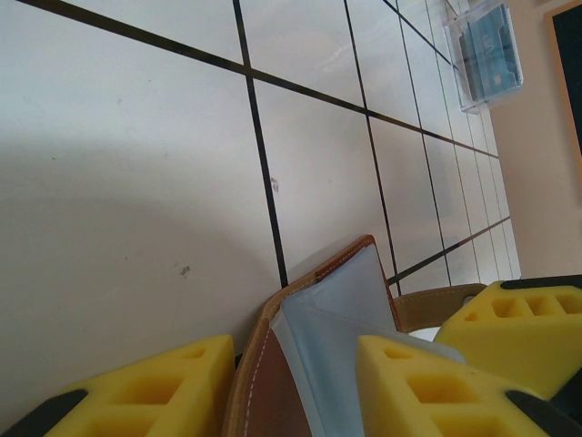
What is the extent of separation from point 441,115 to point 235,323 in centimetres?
32.1

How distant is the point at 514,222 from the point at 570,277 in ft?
1.828

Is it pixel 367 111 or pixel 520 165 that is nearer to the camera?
pixel 367 111

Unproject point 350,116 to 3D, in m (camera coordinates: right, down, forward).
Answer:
(0.034, -0.057, 0.197)

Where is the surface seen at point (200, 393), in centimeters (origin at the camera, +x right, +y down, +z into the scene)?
(-1.7, 3.2, 6.7)

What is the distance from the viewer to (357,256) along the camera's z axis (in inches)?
6.57

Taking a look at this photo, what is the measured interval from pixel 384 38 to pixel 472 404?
25.9cm

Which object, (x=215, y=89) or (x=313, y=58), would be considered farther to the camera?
(x=313, y=58)

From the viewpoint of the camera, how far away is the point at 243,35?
0.137 meters

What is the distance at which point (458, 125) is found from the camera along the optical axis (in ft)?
1.315

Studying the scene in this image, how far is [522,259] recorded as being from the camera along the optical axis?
623mm

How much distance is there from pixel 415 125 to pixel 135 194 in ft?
0.795

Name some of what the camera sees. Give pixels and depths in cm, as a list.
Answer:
- card holder [336,300]: 14.4 cm

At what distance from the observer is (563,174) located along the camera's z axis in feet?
1.945

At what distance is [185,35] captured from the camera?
0.377 ft

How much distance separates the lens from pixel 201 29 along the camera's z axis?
0.396ft

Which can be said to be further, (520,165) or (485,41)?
(520,165)

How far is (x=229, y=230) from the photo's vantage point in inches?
4.58
